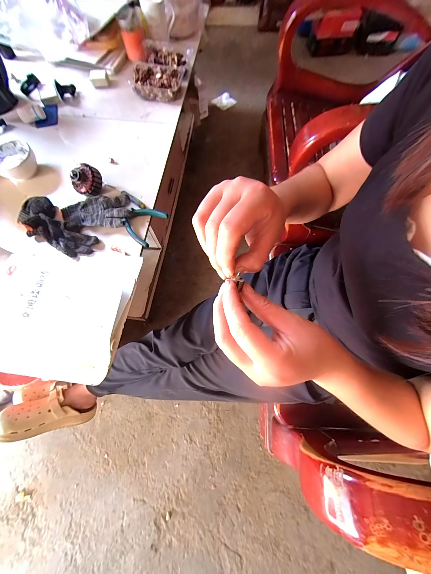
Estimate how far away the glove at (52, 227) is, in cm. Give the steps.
Endpoints: (24, 202), (90, 255)
Real span: about 21.5 cm
Span in the image = sqrt((90 - 24)^2 + (255 - 202)^2) = 85 px
Focal length: about 210 px
Distance from the camera = focal length * real span / span in the image = 210 * 21.5 / 85 = 53.1 cm
